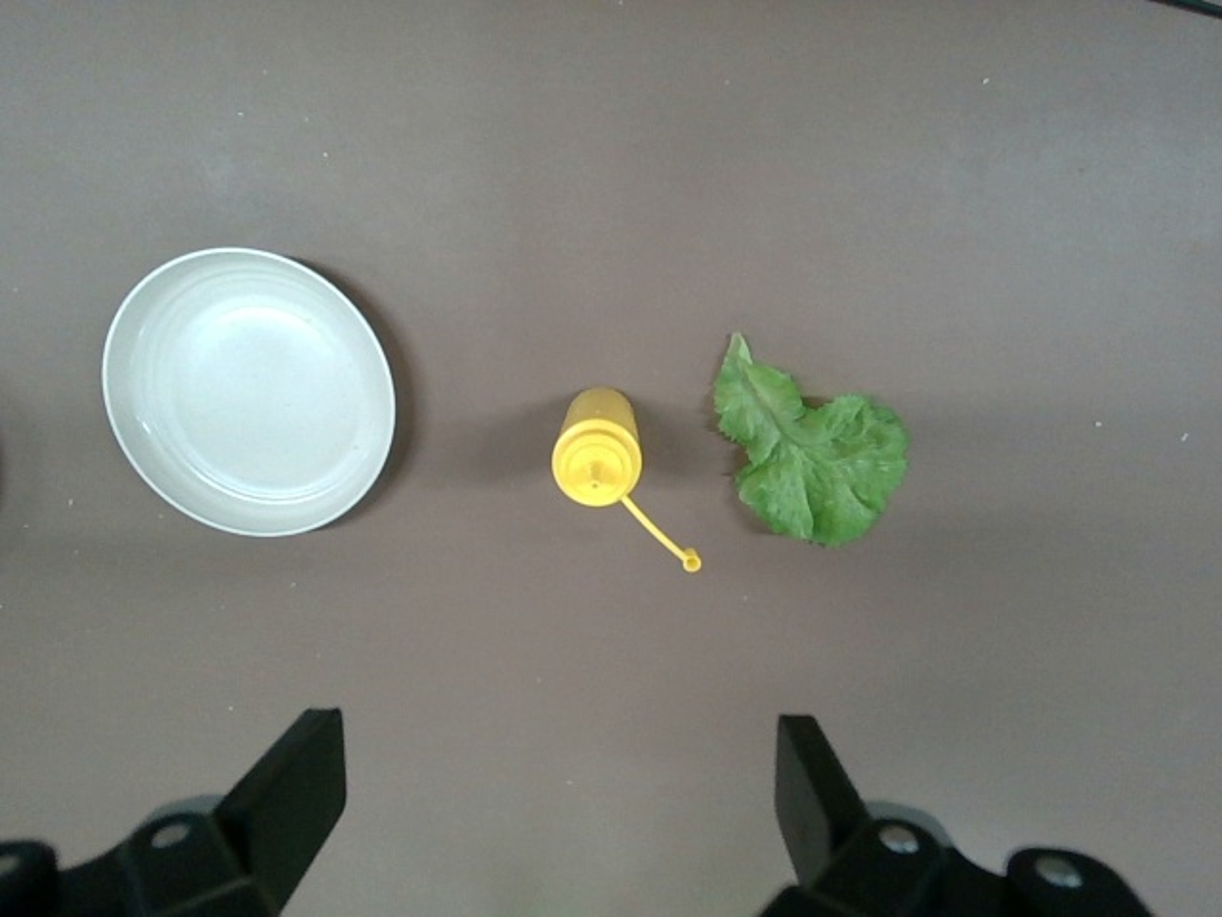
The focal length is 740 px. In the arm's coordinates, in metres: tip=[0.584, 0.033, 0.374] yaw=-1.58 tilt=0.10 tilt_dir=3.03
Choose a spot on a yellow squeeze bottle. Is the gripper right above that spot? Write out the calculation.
Yellow squeeze bottle: at (596, 457)
Going straight down, the gripper lands at: (594, 484)
Offset right in the image ≈ 0.001 m
Offset up in the image ≈ 0.014 m
Image right, in the arm's axes = (cos(yaw), sin(yaw)) = (cos(-1.58), sin(-1.58)) = (-0.009, -1.000)
Image up, in the arm's axes = (-sin(yaw), cos(yaw)) = (1.000, -0.009)
Move = offset right × image right + offset up × image up = 0.001 × (-0.009, -1.000) + 0.014 × (1.000, -0.009) = (0.014, -0.001) m
New position = tip + move = (0.584, 0.033) + (0.014, -0.001) = (0.598, 0.032) m
Length of the move = √(0.014² + (-0.001)²) = 0.014 m
Lined up (within 0.02 m)? 0.014 < 0.02, so yes
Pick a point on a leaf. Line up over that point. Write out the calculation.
Leaf: at (821, 476)
Going straight down, the gripper lands at: (594, 484)
Offset right in the image ≈ 0.158 m
Offset up in the image ≈ -0.033 m
Image right, in the arm's axes = (cos(yaw), sin(yaw)) = (cos(-1.58), sin(-1.58)) = (-0.009, -1.000)
Image up, in the arm's axes = (-sin(yaw), cos(yaw)) = (1.000, -0.009)
Move = offset right × image right + offset up × image up = 0.158 × (-0.009, -1.000) + (-0.033) × (1.000, -0.009) = (-0.034, -0.158) m
New position = tip + move = (0.584, 0.033) + (-0.034, -0.158) = (0.550, -0.125) m
Length of the move = √((-0.034)² + (-0.158)²) = 0.162 m
Lined up before moving (within 0.02 m)? 0.162 ≥ 0.02, so no
